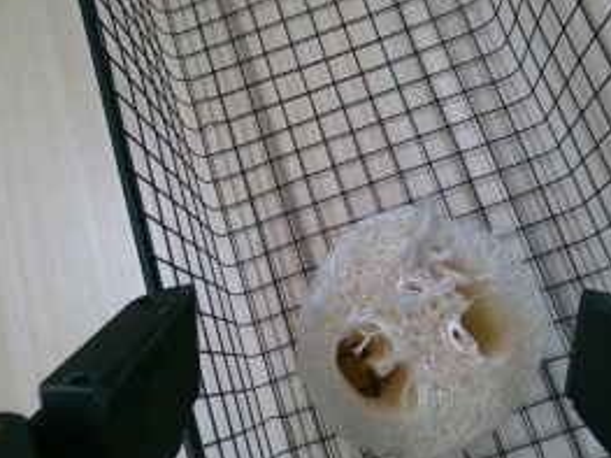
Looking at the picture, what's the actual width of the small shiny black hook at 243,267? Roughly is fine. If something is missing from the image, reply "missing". missing
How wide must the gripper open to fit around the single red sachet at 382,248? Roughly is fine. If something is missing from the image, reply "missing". missing
